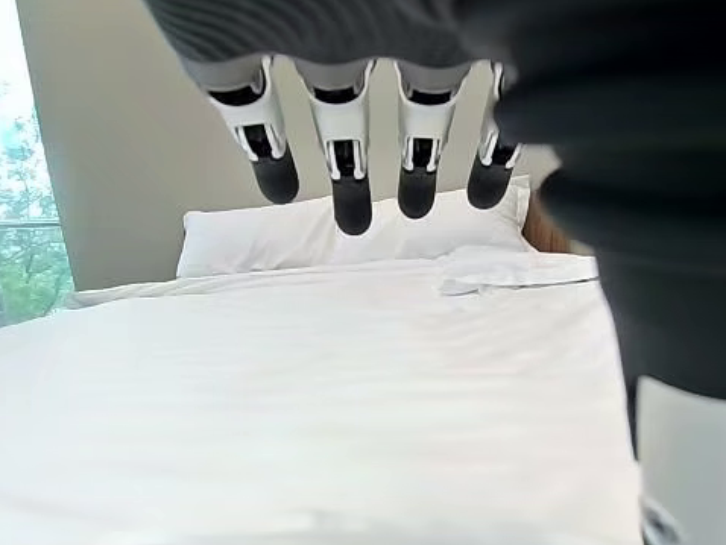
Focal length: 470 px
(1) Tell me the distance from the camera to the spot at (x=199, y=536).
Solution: 22.5 cm
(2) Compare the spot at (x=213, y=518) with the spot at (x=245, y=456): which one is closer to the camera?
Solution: The spot at (x=213, y=518)
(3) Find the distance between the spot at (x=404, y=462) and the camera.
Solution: 26.8 cm
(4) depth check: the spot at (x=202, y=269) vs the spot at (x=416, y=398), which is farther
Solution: The spot at (x=202, y=269)
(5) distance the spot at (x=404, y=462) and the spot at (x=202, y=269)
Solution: 113.1 cm
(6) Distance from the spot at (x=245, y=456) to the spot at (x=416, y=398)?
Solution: 12.8 cm
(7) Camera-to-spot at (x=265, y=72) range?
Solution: 12.4 cm
